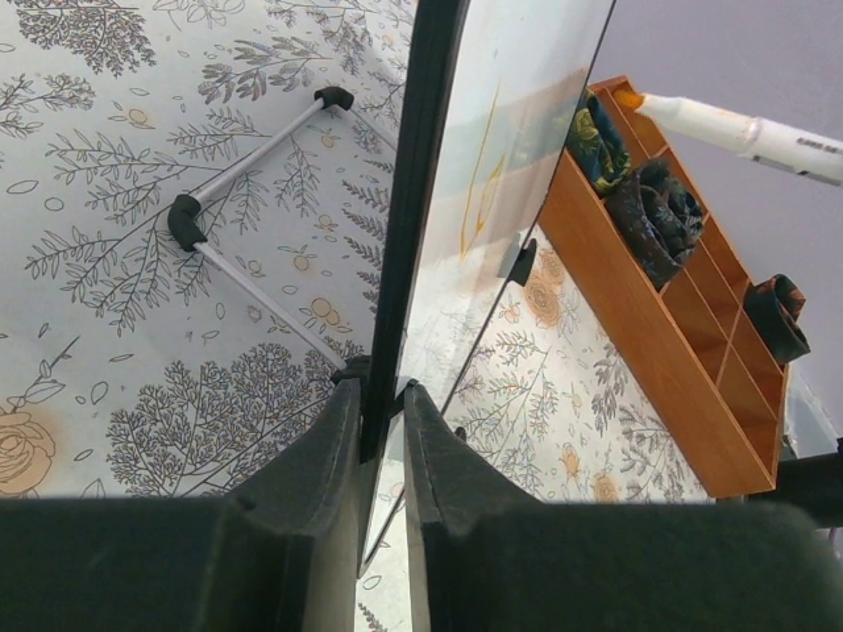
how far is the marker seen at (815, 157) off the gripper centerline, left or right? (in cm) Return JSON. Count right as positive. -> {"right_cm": 10.6}
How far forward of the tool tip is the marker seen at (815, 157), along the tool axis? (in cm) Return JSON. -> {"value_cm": 3.9}
